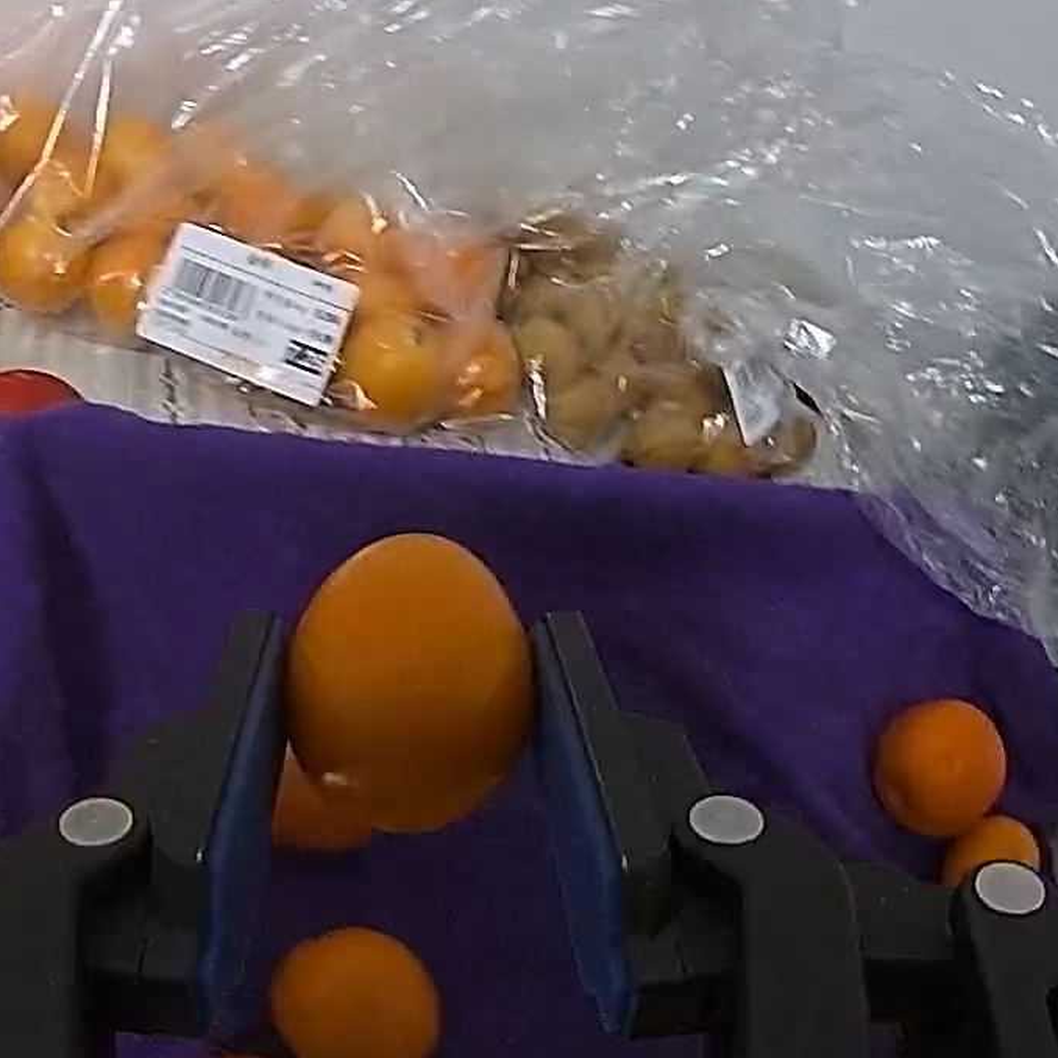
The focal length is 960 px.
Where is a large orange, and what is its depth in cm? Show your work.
Pixel: (411, 687)
Endpoints: (289, 674), (531, 674)
Size in the image = 531 - 289 = 242 px
Actual size ≈ 2.8 cm
Depth = focal length · actual size / size in the image = 960 · 2.8 / 242 = 11.1 cm
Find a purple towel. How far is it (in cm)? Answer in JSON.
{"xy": [142, 562], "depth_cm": 21.5}
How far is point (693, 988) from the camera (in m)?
0.07
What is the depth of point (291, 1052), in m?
0.16
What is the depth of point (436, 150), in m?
0.30
